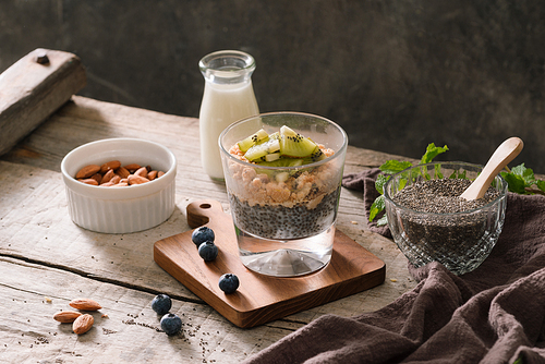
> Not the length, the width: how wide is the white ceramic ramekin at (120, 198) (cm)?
~9.9 cm
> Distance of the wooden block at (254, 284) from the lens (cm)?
~73.6 cm
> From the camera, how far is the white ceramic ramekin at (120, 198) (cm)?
~81.1 cm
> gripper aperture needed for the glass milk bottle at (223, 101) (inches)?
~2.2 in
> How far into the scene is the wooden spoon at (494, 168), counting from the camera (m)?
~0.740 m
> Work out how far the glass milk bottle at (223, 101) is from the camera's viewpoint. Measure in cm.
~89.6 cm
